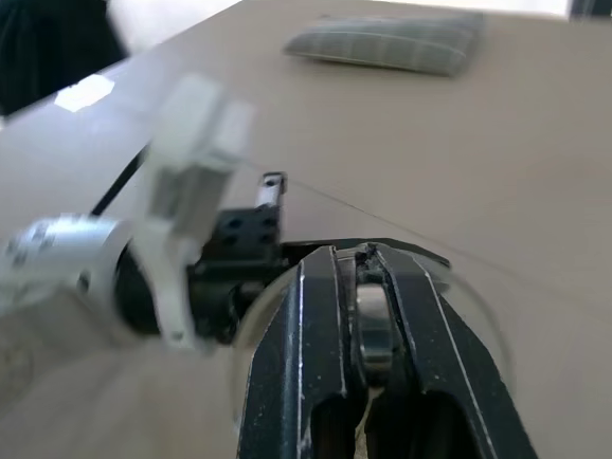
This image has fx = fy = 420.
The distance from the surface at <99, 127> to the spoon at <374, 329> is 56.6 cm.
The depth of the spoon at <374, 329> is 6.4 cm.
When the surface at <121, 274> and the surface at <354, 56> are compared by distance to the camera, the closer is the surface at <121, 274>.
The surface at <273, 263> lies at roughly 18.3 cm from the camera.
The actual distance between the surface at <329, 35> and the surface at <273, 263> is close to 39.7 cm.
